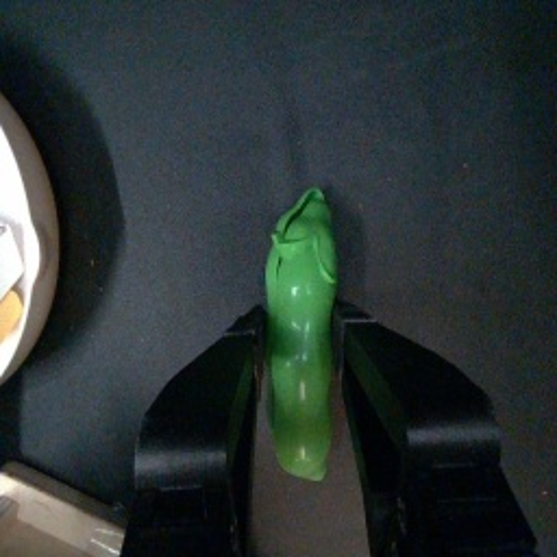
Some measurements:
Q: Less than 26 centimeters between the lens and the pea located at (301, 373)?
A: Yes.
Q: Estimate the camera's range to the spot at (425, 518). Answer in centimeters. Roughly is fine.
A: 7 centimeters.
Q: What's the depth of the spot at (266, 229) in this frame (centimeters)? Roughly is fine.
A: 15 centimeters.
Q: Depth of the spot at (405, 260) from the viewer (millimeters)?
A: 151 millimeters.
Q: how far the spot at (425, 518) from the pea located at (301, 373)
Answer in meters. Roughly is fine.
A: 0.06 meters.
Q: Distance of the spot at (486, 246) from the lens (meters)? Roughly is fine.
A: 0.15 meters.
